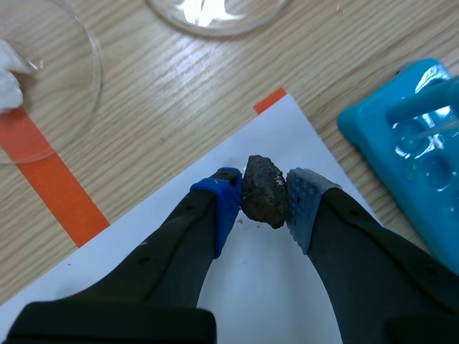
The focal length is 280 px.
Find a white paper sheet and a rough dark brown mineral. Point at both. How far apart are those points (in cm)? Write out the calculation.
White paper sheet: at (263, 292), depth ≈ 14.9 cm
Rough dark brown mineral: at (263, 183), depth ≈ 13.8 cm
Gap in the image plane ≈ 5.8 cm
Depth gap = 14.9 − 13.8 = 1.1 cm
Distance = √(gap in the image plane² + depth gap²) = √(5.8² + 1.1²) = 5.9 cm
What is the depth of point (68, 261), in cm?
14.4
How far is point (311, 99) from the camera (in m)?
0.152
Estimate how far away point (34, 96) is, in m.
0.144
